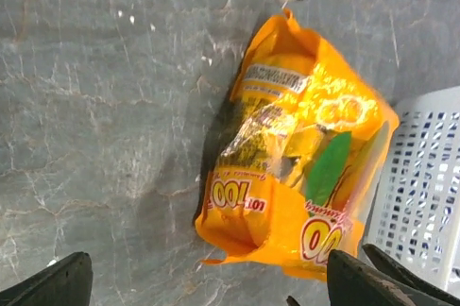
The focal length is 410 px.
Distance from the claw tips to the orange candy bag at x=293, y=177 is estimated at 12.5 centimetres.
